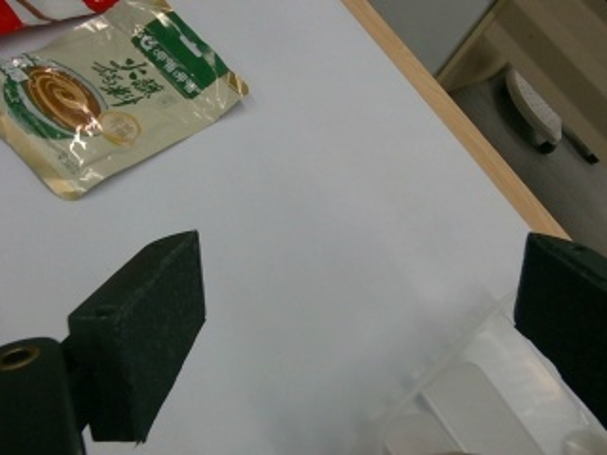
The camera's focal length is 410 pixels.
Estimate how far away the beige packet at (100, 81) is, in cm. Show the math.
True size ≈ 17.2 cm
Endpoints: (3, 135), (192, 30)
Size in pixels = √((192 - 3)² + (135 - 30)²) = 216 px
Depth = focal length × true size / size in pixels = 410 × 17.2 / 216 = 32.6 cm
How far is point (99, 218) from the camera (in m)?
0.270
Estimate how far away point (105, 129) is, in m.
0.289
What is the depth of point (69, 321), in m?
0.064
